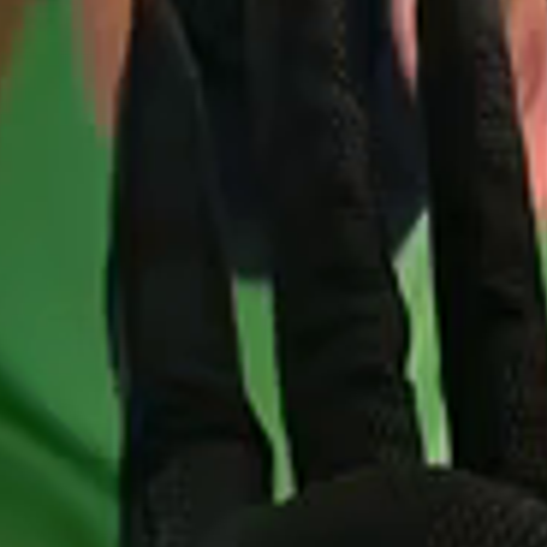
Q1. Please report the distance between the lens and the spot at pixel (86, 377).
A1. approx. 132.5 centimeters

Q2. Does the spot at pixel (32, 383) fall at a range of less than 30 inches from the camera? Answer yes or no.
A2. no

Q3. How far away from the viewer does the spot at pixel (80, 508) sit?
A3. approx. 134.2 centimeters

